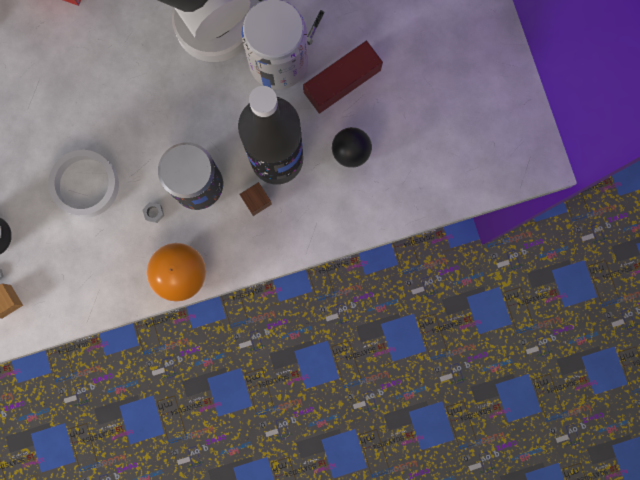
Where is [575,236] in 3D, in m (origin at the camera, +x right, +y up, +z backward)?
(0.585, 0.008, -1.902)

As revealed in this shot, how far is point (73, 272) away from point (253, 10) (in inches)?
17.44

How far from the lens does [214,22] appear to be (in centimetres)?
108.3

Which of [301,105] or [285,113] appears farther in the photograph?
[301,105]

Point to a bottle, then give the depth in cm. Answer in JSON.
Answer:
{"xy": [271, 136], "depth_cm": 97.0}

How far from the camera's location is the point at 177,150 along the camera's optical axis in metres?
1.082

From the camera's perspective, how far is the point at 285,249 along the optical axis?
1178 millimetres

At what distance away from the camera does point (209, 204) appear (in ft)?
3.828

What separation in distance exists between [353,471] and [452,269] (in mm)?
503

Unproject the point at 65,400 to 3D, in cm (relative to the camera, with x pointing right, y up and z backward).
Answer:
(-56.9, -35.9, -185.8)

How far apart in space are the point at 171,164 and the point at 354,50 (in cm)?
30.7

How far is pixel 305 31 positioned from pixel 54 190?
41.4 centimetres

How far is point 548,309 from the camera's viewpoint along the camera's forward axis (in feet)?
6.177

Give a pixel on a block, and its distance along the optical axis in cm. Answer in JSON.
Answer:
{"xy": [342, 77], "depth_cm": 116.3}

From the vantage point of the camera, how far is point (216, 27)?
110.1 cm

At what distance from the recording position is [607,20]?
94.0 cm

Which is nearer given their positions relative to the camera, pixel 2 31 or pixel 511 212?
pixel 2 31

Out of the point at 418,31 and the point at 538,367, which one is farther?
the point at 538,367

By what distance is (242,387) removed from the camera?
1862mm
